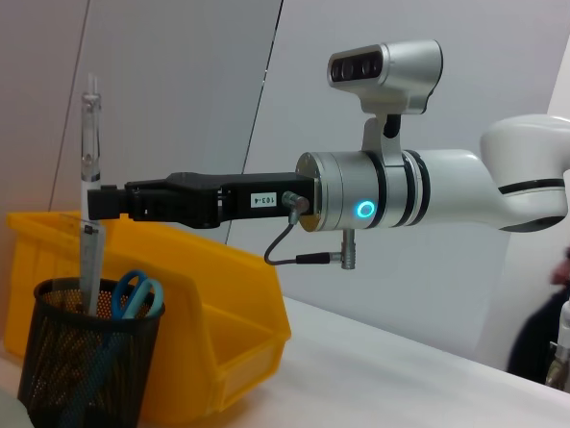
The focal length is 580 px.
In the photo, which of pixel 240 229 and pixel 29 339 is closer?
pixel 29 339

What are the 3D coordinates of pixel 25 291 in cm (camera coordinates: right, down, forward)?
(-21.2, 6.4, 48.2)

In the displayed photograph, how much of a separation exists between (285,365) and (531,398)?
313 millimetres

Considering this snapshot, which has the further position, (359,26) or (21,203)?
(359,26)

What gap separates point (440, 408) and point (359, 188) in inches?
12.07

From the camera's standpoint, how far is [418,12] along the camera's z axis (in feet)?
2.691

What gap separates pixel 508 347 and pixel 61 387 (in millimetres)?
2395

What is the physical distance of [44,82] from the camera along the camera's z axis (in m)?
0.490

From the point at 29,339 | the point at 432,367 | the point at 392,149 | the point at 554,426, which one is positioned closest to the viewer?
the point at 29,339

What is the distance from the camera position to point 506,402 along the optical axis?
67.6 centimetres

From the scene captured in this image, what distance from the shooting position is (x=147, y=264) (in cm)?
42.5

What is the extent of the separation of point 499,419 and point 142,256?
40.8cm

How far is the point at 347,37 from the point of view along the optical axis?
0.852 metres

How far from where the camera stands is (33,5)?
459 mm

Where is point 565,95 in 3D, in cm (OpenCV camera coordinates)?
(98.0, -41.4, 207.0)

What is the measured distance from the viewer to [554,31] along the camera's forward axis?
776mm

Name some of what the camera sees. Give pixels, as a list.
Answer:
- clear ruler (88,271)
- clear pen (92,138)

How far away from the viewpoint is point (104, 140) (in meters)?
0.581
